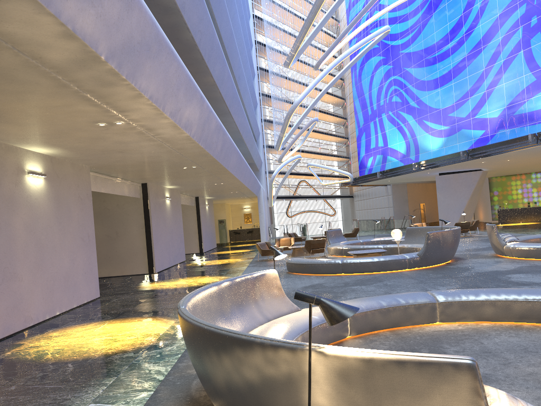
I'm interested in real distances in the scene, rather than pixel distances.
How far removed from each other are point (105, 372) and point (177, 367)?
876 mm

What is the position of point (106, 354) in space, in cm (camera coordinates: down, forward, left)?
(186, 642, 224)

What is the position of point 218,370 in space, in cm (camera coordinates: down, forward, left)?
(98, 305, 34)

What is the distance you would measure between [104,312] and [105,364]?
167 inches

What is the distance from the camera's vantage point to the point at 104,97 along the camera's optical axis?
20.4 ft

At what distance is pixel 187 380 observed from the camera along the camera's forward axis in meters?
5.04

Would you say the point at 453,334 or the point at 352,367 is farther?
the point at 453,334

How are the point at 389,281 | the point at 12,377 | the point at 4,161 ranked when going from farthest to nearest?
the point at 389,281 > the point at 4,161 > the point at 12,377

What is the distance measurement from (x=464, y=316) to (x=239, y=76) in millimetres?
19256

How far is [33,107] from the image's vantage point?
6.41 metres

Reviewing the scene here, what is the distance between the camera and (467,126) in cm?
2881

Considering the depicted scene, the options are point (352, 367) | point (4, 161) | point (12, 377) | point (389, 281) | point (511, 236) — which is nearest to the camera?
point (352, 367)

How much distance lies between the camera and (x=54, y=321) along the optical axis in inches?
368

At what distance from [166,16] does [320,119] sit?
165 feet

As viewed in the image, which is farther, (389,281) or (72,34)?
(389,281)

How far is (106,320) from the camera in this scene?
901 centimetres

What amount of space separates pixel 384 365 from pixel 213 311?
3068mm

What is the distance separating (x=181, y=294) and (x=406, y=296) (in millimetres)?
6591

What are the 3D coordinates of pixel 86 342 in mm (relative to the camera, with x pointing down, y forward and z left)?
(1915, 7277, 2853)

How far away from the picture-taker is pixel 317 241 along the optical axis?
18.2 m

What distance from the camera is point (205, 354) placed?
125 inches

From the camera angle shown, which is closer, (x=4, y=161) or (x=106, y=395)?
(x=106, y=395)

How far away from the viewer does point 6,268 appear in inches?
325
